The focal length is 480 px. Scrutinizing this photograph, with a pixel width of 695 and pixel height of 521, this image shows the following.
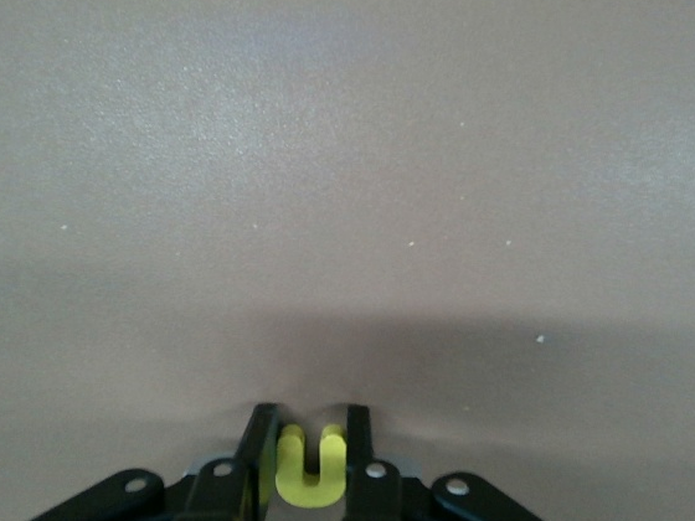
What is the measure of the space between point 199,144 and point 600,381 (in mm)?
153

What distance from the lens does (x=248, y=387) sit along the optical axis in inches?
6.23

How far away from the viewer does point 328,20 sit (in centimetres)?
15.4

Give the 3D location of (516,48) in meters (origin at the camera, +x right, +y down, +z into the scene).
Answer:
(0.055, -0.068, 0.154)

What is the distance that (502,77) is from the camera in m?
0.154

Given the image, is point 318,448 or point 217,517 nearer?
point 217,517

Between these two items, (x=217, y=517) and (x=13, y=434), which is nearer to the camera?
(x=217, y=517)

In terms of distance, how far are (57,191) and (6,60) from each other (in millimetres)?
45

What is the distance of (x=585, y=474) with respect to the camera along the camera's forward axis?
0.160 metres

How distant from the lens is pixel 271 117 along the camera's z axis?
155mm

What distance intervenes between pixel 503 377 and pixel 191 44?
5.86 inches

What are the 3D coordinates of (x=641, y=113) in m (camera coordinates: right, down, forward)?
(0.095, -0.048, 0.155)

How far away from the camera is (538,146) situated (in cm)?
15.5

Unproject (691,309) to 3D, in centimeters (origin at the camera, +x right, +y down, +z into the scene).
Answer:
(11.4, 1.6, 15.7)

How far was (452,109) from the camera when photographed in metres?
0.155

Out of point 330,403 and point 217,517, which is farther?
point 330,403

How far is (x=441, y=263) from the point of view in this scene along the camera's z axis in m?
0.157

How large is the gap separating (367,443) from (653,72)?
0.147 metres

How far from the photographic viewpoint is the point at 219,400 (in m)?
0.158

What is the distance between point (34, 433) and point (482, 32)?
7.80 inches

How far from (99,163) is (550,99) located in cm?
14.8
